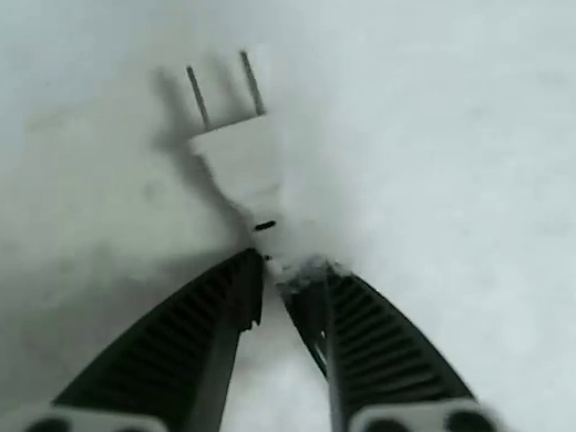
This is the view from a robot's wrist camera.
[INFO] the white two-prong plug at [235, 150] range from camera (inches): 4.4
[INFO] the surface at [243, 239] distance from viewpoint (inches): 4.5
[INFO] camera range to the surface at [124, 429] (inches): 3.0
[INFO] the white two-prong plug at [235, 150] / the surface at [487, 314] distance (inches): 2.8
